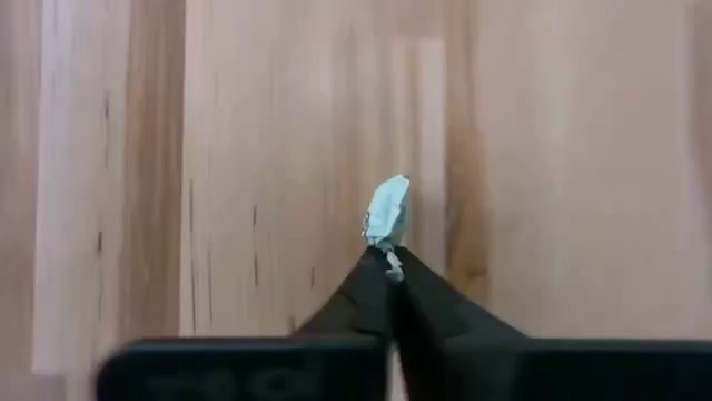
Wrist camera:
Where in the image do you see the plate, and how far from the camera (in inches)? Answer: I don't see a plate.
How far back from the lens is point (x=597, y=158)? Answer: Approx. 5.0 inches
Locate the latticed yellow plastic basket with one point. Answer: I can't tell, because I don't see any latticed yellow plastic basket.
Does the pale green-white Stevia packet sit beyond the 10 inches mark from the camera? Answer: No
